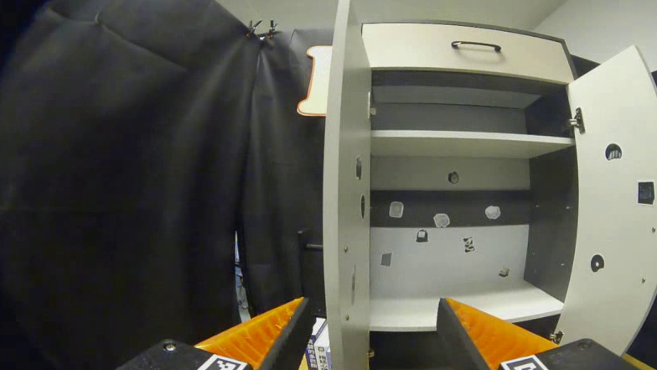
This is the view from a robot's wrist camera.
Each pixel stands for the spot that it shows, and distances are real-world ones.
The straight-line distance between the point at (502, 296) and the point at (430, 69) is 65.2 centimeters.
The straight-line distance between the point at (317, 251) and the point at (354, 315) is 54.6 centimeters.
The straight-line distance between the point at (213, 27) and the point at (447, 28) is 65.5 centimeters.
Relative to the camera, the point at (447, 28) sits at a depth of 45.9 centimeters.
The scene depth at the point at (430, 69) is 47.3 centimeters.
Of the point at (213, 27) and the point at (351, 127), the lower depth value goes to the point at (351, 127).
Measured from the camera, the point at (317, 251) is 85.0 centimeters away.
